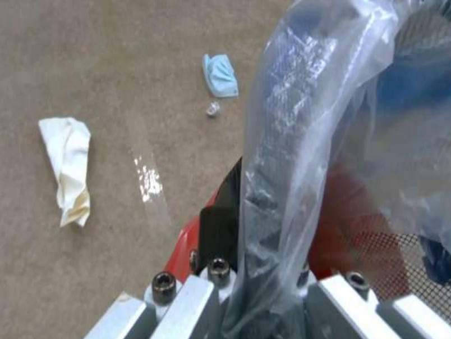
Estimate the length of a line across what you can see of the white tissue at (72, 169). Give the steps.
True size ≈ 20.5 cm
Opposite edges: (62, 118), (84, 223)
Apparent size = sqrt((84 - 62)^2 + (223 - 118)^2) = 107 px
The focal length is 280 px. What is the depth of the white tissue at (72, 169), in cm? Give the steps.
Distance from the camera = focal length * true size / apparent size = 280 * 20.5 / 107 = 53.6 cm
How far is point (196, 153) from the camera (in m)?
0.614
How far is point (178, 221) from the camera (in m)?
0.533
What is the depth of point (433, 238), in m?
0.172
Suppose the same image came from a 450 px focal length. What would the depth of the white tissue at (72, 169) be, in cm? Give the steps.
Distance from the camera = focal length * true size / apparent size = 450 * 20.5 / 107 = 86.2 cm
